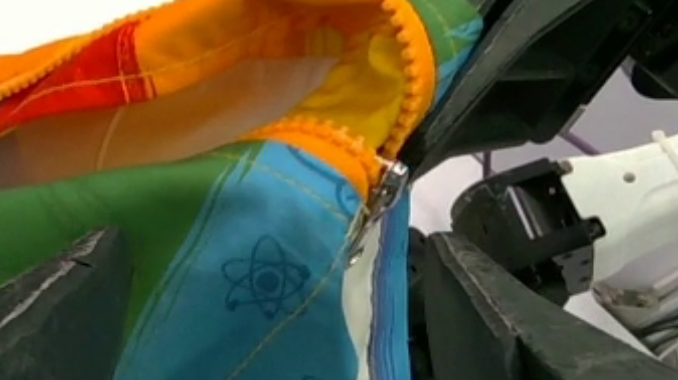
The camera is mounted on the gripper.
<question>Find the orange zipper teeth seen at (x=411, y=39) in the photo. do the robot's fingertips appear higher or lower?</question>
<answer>lower</answer>
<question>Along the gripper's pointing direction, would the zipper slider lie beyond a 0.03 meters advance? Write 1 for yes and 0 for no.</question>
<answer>0</answer>
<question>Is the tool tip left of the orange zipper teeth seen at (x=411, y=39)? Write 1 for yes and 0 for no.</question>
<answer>1</answer>
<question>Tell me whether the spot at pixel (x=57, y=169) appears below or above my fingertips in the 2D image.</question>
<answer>above</answer>
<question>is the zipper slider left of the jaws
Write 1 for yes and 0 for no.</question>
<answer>0</answer>
